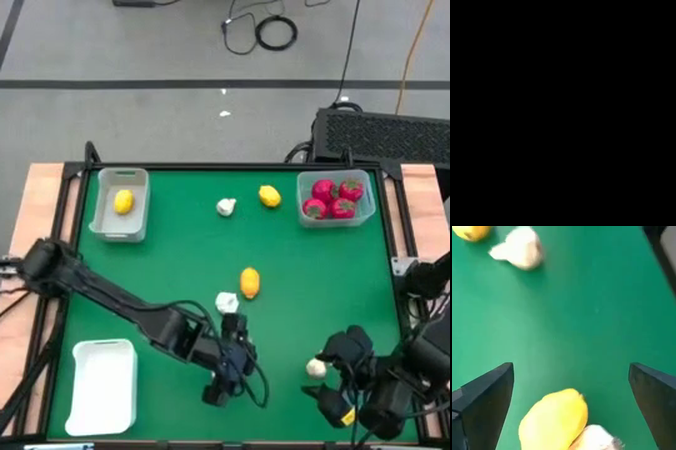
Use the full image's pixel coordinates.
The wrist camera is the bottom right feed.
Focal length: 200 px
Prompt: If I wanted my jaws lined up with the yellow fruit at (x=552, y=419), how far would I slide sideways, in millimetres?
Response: left: 11 mm

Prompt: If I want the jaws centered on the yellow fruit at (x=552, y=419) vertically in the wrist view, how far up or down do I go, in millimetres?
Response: down: 61 mm

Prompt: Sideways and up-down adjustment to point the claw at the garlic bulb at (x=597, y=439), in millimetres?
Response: right: 26 mm and down: 78 mm

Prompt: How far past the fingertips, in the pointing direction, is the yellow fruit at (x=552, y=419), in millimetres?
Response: about 35 mm

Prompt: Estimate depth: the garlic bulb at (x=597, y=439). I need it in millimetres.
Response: about 165 mm

